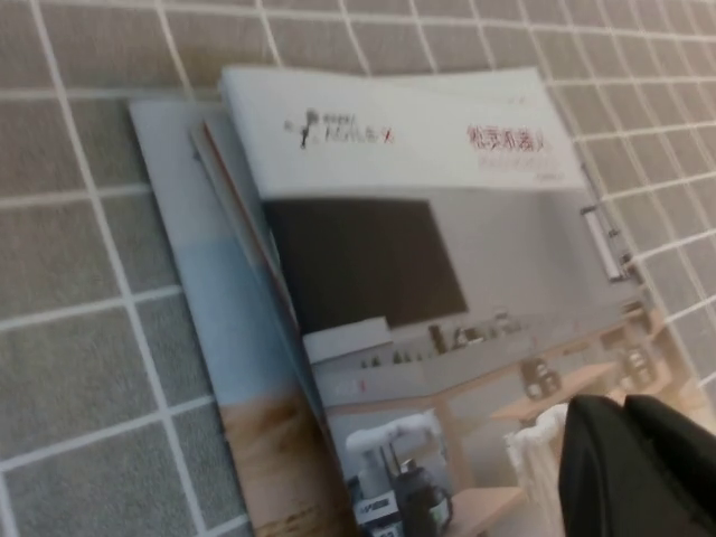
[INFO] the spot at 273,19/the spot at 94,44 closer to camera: The spot at 94,44.
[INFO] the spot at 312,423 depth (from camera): 229 millimeters.
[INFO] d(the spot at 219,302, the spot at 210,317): 6 millimeters.
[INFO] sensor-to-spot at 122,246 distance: 218 millimeters.
